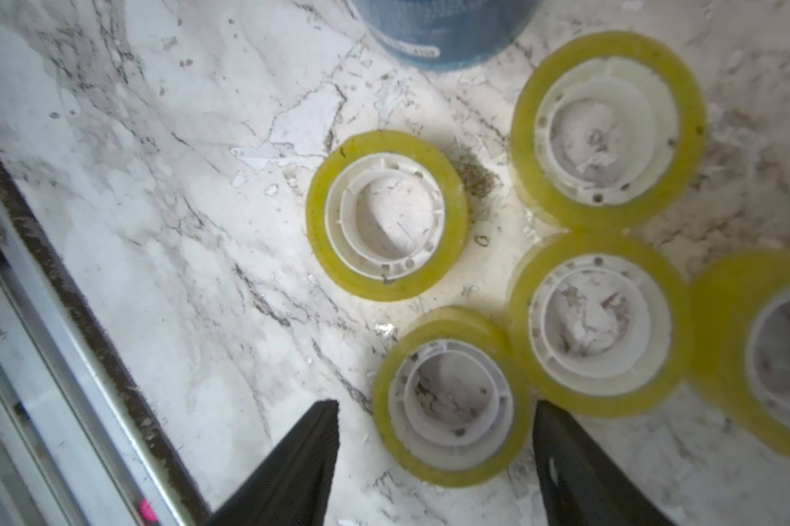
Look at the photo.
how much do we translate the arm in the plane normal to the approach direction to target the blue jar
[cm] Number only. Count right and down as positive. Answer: +0.4, -10.0
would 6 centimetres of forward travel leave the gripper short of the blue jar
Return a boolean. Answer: False
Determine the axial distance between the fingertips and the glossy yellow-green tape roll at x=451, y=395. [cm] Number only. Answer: 1.2
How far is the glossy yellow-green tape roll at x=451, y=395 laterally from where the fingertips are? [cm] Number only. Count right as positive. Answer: +0.8
